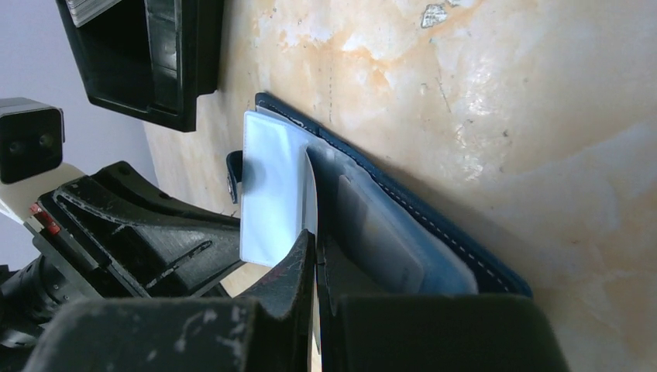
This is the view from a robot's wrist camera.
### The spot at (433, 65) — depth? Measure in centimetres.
9.4 cm

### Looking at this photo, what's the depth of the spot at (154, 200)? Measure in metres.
0.221 m

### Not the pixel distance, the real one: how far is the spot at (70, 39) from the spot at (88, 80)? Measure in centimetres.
4.6 cm

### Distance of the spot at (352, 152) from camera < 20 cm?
yes

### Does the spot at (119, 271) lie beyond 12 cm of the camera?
yes

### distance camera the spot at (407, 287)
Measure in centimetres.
10.6 cm

